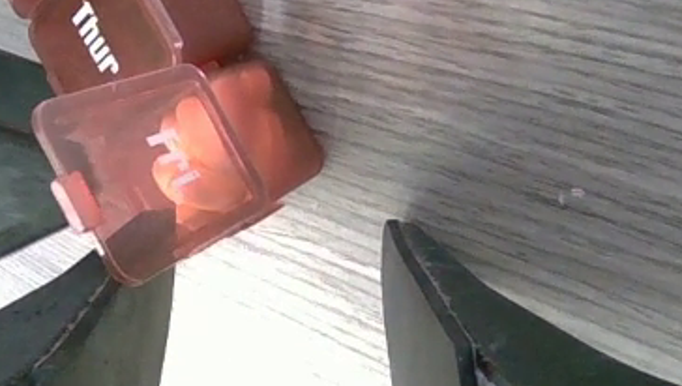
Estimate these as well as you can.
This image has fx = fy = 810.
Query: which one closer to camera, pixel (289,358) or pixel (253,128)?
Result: pixel (253,128)
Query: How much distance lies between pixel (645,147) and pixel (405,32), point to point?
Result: 4.2 cm or so.
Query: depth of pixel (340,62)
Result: About 14.7 cm.
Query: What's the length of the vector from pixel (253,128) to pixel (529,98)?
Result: Roughly 4.7 cm in a straight line.
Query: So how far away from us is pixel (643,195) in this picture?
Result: The depth is 12.4 cm.
